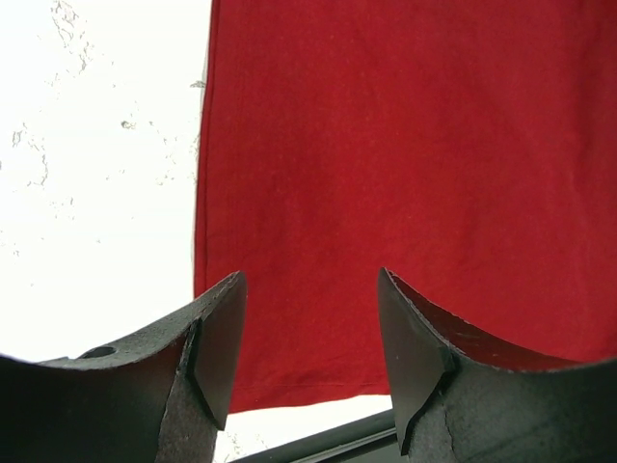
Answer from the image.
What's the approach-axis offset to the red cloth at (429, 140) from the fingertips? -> 0.217 meters.
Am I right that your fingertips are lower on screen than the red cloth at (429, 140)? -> Yes.
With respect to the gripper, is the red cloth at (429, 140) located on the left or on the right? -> Right.
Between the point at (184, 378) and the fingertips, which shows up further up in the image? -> The fingertips.
